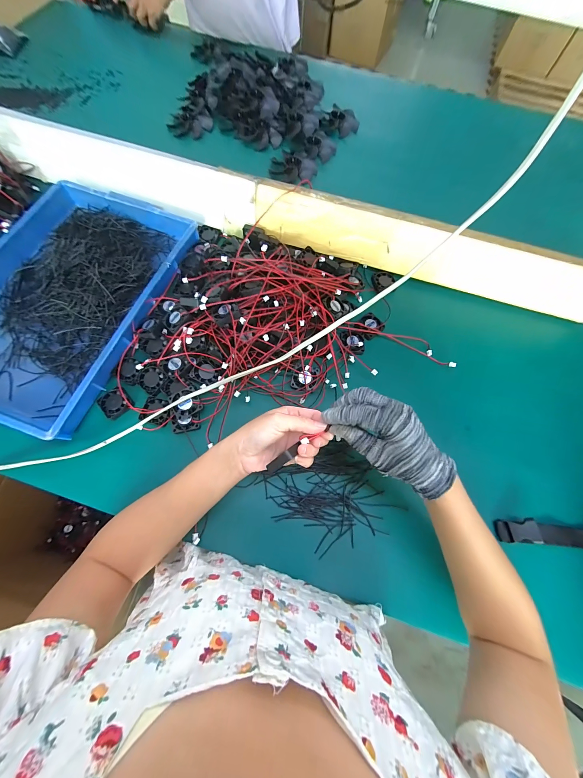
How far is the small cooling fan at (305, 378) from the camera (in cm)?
41.9
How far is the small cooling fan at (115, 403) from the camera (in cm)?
40.4
